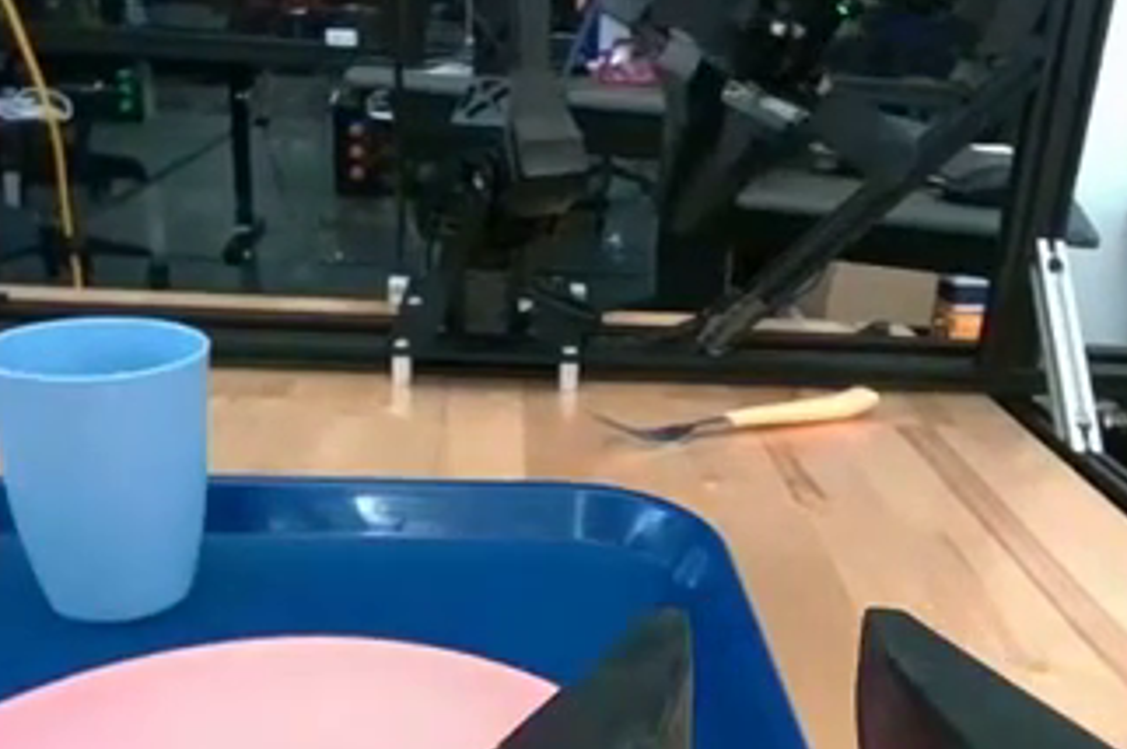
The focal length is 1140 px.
1. Need the cup at (106,495)'s length. Measure in centimetres. No need to be exact.
12
2. Length of the straight line joining the cup at (106,495) and the thin handle at (852,400), in centimetres? No need to be exact.
47
